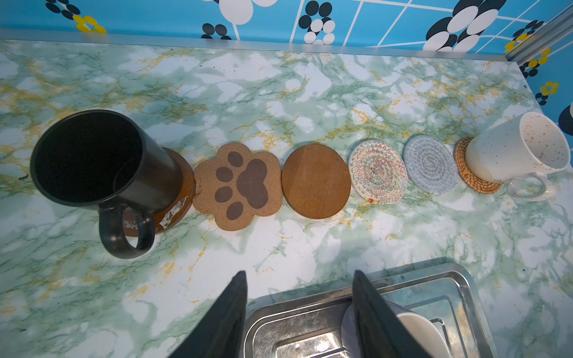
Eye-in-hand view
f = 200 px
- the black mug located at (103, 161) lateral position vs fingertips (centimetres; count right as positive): -21
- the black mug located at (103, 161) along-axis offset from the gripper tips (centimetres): 14
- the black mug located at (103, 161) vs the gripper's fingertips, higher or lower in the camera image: higher
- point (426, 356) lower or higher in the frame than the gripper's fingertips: lower
